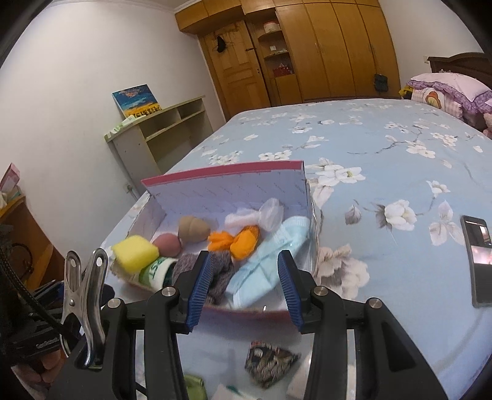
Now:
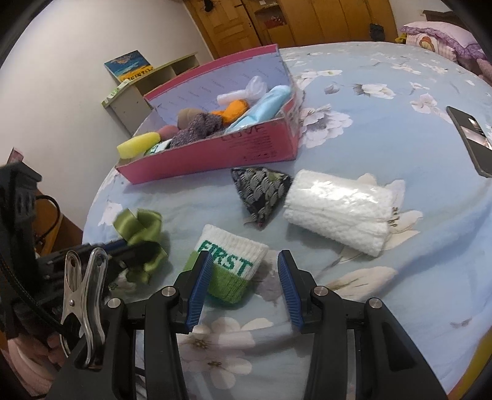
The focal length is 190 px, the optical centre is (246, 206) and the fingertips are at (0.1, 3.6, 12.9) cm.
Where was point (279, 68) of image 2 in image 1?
[299, 186]
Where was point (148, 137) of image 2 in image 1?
[146, 252]
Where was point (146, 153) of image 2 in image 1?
[144, 272]
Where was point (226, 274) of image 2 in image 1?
out of view
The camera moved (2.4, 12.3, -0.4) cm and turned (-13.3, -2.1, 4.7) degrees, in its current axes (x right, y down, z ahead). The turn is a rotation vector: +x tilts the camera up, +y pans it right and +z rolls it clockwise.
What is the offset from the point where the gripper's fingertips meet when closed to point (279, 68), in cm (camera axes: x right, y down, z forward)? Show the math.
Match in image 1: (299, 186)
Lens distortion: too large to triangulate
Depth ≈ 22.8 cm
Right of the camera ≈ 5.0 cm
Down from the camera ≈ -20.9 cm
From the fingertips = (right, down, depth) − fingertips = (5.0, -20.9, 22.8) − (0.1, 3.6, 12.9) = (4.9, -24.5, 9.9) cm
Between the fingers? no
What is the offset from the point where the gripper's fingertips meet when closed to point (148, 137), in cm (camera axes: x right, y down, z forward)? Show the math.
Match in image 1: (146, 252)
Lens distortion: too large to triangulate
Depth ≈ 24.3 cm
Right of the camera ≈ -14.6 cm
Down from the camera ≈ -10.4 cm
From the fingertips = (right, down, depth) − fingertips = (-14.6, -10.4, 24.3) − (0.1, 3.6, 12.9) = (-14.7, -14.0, 11.4) cm
Between the fingers? no
